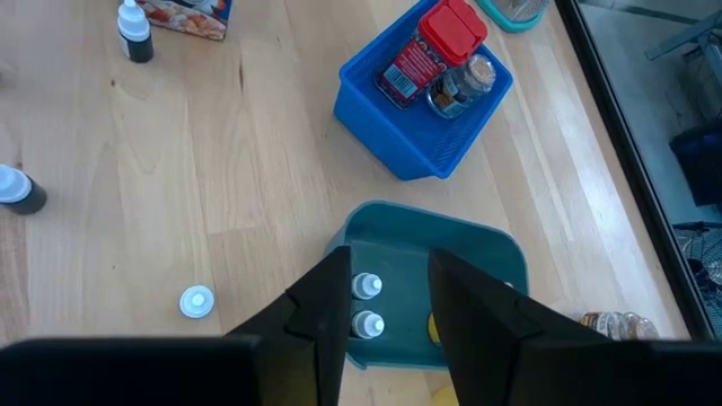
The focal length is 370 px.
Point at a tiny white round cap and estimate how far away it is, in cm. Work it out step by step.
Position in the image: (196, 300)
Edge pixels: (196, 285), (196, 317)
Size in the image = 317 − 285 = 32 px
True size ≈ 1.7 cm
Distance = focal length × true size / size in the image = 370 × 1.7 / 32 = 19.7 cm
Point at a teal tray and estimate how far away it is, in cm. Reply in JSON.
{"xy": [392, 231], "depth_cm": 28.3}
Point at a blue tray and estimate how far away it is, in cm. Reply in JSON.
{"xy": [379, 125], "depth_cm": 27.8}
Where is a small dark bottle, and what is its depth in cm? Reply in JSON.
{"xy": [24, 196], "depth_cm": 19.1}
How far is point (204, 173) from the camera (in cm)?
26.0
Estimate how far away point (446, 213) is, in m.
0.34
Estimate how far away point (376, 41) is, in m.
0.28
